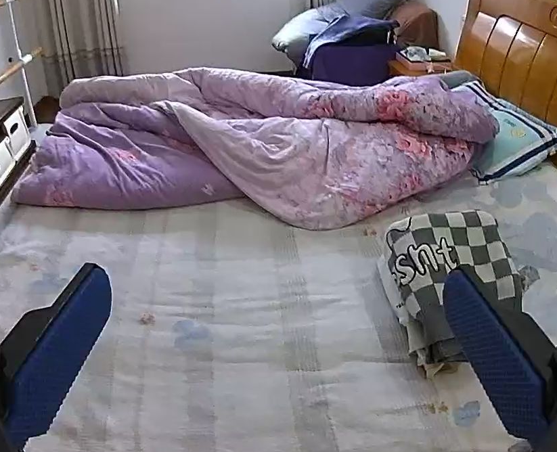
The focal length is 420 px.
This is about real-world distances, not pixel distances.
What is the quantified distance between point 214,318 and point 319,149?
2.060 ft

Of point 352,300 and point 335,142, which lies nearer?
point 352,300

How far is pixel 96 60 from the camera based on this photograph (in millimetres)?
3236

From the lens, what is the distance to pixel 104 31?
309.1 cm

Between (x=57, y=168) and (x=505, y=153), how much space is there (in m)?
1.583

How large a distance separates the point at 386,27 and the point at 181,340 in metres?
2.400

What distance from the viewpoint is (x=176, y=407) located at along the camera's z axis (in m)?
0.742

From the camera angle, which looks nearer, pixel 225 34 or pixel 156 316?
pixel 156 316

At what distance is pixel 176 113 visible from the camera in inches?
54.96

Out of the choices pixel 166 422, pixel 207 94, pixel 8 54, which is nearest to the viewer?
pixel 166 422

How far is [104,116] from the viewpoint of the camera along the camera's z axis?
5.025ft

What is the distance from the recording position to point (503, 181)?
129.6 centimetres

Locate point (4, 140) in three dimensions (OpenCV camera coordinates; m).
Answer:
(-1.786, -0.482, 2.212)

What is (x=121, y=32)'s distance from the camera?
3.197 meters

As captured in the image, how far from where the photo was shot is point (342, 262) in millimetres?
1058

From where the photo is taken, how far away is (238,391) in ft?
2.540

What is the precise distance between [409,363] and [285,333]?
0.272 meters

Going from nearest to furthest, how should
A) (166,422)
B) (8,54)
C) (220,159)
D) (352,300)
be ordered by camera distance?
(166,422) < (352,300) < (220,159) < (8,54)

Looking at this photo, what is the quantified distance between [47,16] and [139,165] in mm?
2817

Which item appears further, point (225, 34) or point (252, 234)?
point (225, 34)

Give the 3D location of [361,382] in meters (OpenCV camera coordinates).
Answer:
(0.166, 0.321, 0.782)

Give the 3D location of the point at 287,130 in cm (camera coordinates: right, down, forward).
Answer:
(3.2, -31.3, 132.8)

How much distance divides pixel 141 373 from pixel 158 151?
81.3cm
